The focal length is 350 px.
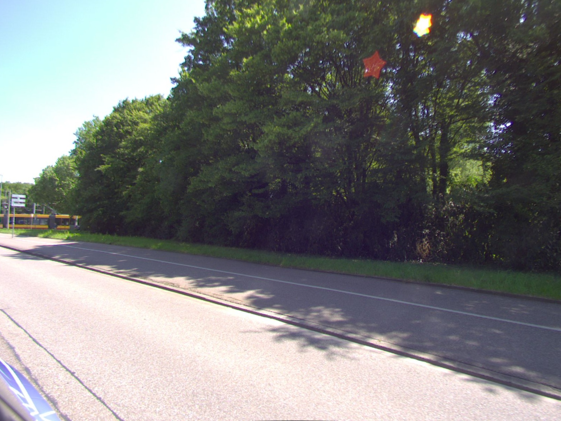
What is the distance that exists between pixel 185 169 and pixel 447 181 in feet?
57.0

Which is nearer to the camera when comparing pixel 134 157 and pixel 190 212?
pixel 190 212

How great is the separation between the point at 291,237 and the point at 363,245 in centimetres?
459

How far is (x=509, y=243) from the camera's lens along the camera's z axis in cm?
1206

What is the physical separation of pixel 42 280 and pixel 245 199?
1137 centimetres

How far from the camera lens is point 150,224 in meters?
34.8

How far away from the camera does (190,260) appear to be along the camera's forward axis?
1376 cm

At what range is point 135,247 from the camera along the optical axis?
2010 cm

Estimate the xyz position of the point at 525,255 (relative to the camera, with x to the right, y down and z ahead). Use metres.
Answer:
(8.44, 1.53, 11.70)

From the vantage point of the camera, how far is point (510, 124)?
46.5 feet

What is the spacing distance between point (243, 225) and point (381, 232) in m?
8.70

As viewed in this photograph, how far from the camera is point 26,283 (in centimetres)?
870

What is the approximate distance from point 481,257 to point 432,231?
241 centimetres

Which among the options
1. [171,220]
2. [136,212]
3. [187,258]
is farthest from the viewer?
[136,212]

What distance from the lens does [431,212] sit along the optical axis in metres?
16.5

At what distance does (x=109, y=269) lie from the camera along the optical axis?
37.4 feet

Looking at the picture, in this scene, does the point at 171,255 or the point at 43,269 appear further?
the point at 171,255

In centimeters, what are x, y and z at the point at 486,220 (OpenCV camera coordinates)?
(798, 38, 1318)

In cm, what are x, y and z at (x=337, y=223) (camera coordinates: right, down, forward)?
(318, 72, 1941)

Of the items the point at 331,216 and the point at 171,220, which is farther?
the point at 171,220

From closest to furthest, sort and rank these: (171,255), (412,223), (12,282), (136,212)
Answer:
(12,282)
(171,255)
(412,223)
(136,212)

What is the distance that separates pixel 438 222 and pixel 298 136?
8.74m

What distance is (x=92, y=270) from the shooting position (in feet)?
38.2
